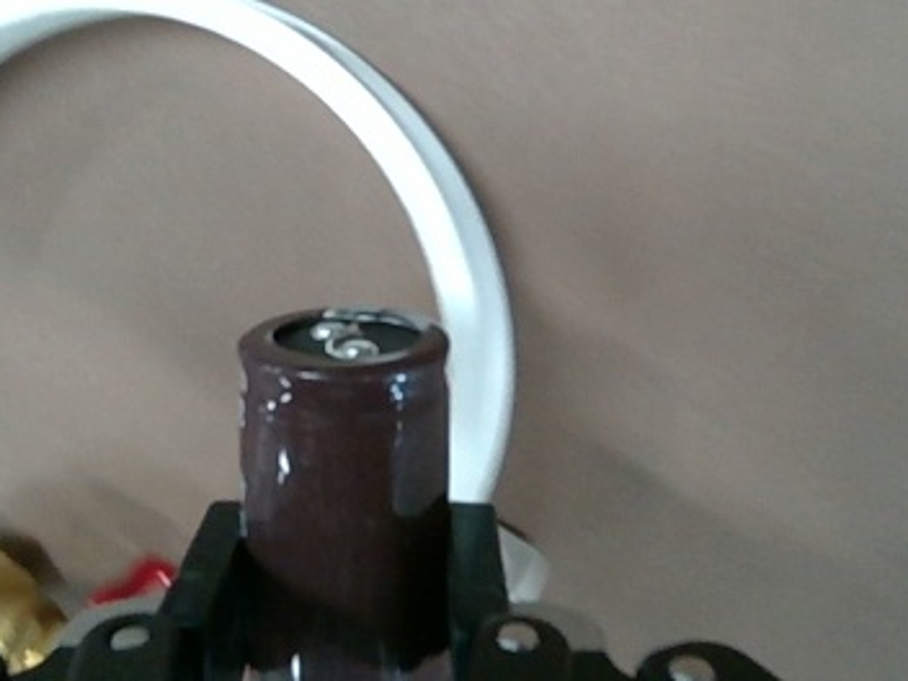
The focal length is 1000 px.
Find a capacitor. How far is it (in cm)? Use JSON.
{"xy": [341, 532], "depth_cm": 13.5}
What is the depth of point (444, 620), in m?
0.146
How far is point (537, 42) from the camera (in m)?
0.202
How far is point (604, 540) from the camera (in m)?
0.216
